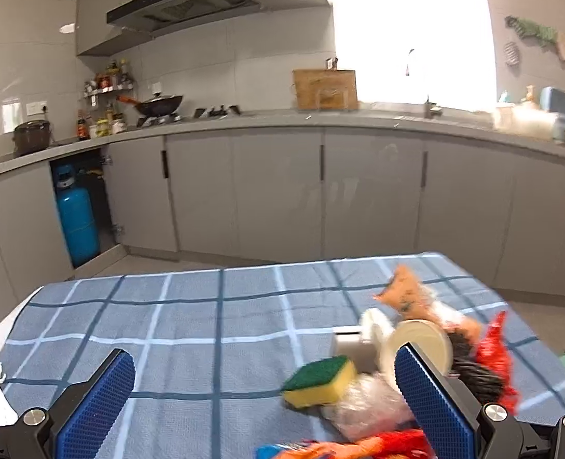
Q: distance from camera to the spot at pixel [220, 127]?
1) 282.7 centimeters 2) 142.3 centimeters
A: 2
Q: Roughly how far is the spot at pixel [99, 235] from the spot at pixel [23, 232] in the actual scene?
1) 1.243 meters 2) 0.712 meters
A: 2
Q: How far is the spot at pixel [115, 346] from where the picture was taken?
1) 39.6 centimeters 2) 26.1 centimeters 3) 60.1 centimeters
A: 1
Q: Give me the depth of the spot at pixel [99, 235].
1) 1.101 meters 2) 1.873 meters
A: 2
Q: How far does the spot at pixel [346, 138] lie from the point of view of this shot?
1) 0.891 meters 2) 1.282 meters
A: 2
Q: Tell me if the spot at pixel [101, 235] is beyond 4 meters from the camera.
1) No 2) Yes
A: 1
